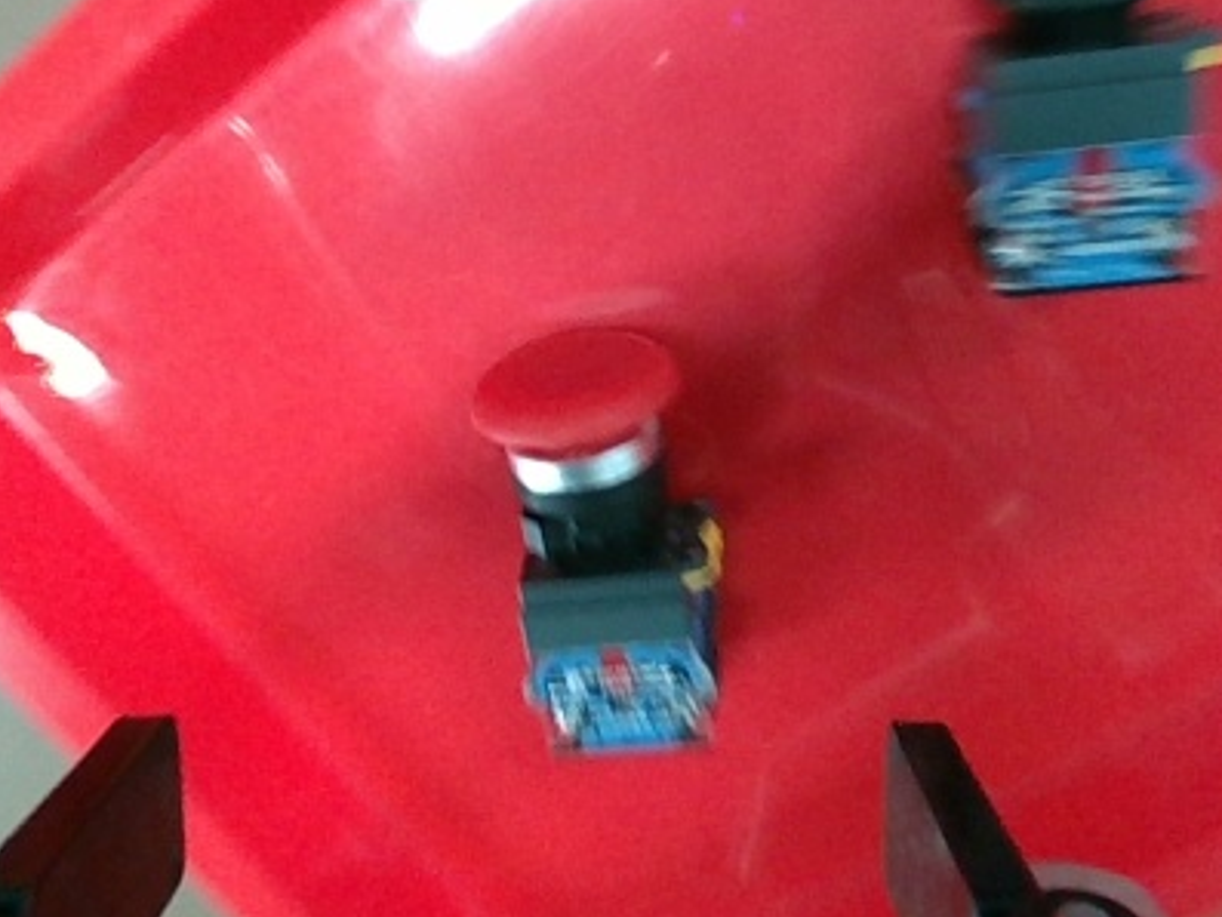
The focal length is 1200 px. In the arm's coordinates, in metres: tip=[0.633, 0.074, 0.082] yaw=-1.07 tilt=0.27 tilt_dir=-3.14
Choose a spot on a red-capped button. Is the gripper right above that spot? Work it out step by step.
Red-capped button: at (574, 392)
Where the gripper would land: (592, 550)
Gap right in the image: about -0.004 m
Gap up in the image: about 0.027 m
Image right, in the arm's axes = (cos(yaw), sin(yaw)) = (cos(-1.07), sin(-1.07)) = (0.480, -0.877)
Image up, in the arm's axes = (-sin(yaw), cos(yaw)) = (0.877, 0.480)
Move = gap right * image right + gap up * image up = -0.004 * (0.480, -0.877) + 0.027 * (0.877, 0.480) = (0.022, 0.016) m
Goal = tip + move = (0.633, 0.074) + (0.022, 0.016) = (0.655, 0.090) m
Length of the move = sqrt(0.022^2 + 0.016^2) = 0.027 m
Lined up (within 0.02 m)? 0.027 >= 0.02, so no
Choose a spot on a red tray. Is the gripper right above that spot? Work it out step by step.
Red tray: at (574, 20)
Where the gripper would land: (592, 550)
Gap right in the image: about -0.007 m
Gap up in the image: about 0.089 m
Image right, in the arm's axes = (cos(yaw), sin(yaw)) = (cos(-1.07), sin(-1.07)) = (0.480, -0.877)
Image up, in the arm's axes = (-sin(yaw), cos(yaw)) = (0.877, 0.480)
Move = gap right * image right + gap up * image up = -0.007 * (0.480, -0.877) + 0.089 * (0.877, 0.480) = (0.075, 0.049) m
Goal = tip + move = (0.633, 0.074) + (0.075, 0.049) = (0.708, 0.123) m
Length of the move = sqrt(0.075^2 + 0.049^2) = 0.090 m
Lined up (within 0.02 m)? 0.090 >= 0.02, so no
